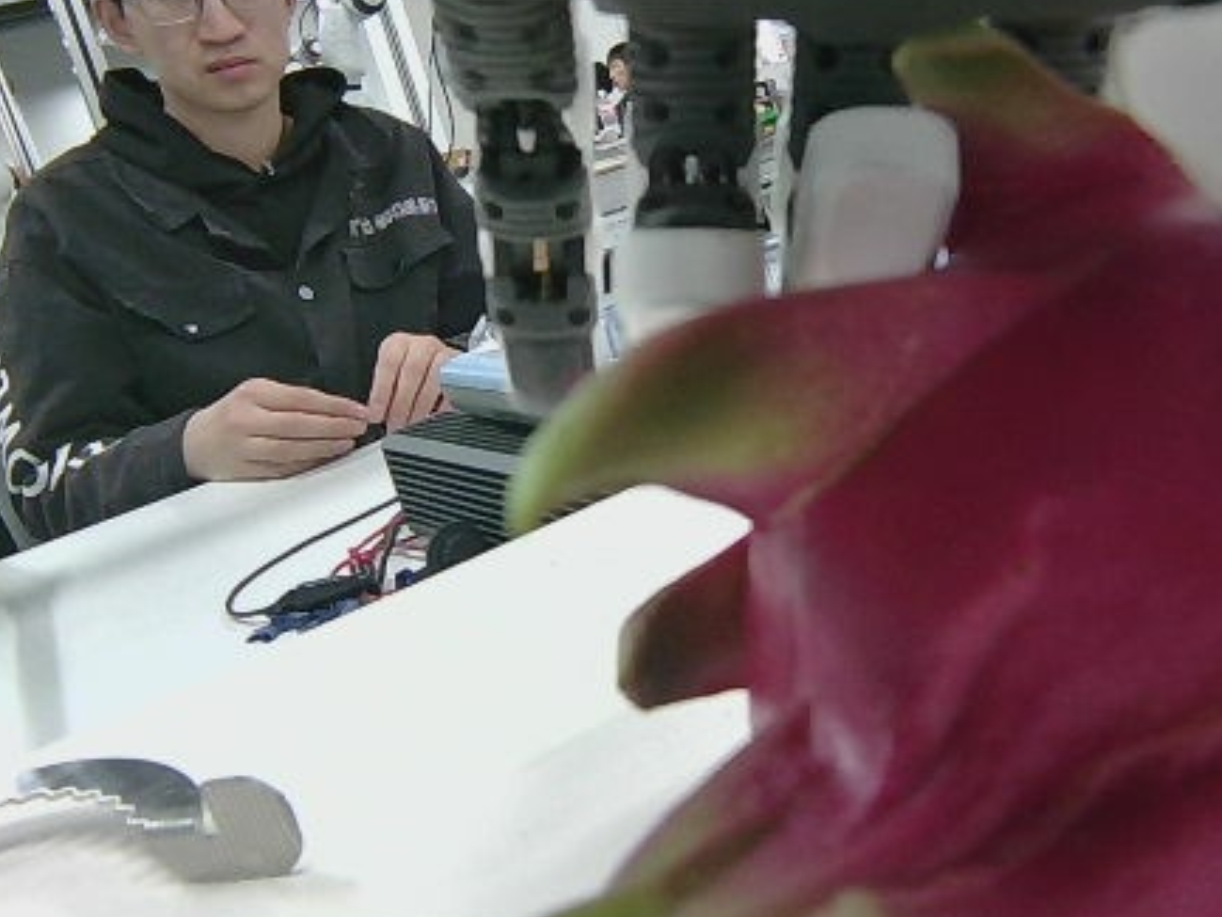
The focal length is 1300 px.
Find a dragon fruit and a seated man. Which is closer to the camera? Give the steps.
Dragon fruit: pixel (1166, 675), depth: about 10.0 cm
Seated man: pixel (238, 283), depth: about 127.0 cm
Compare the depths: 10.0 < 127.0
Answer: dragon fruit
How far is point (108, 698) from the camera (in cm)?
62.1
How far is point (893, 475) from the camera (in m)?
0.111
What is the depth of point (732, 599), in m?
0.155
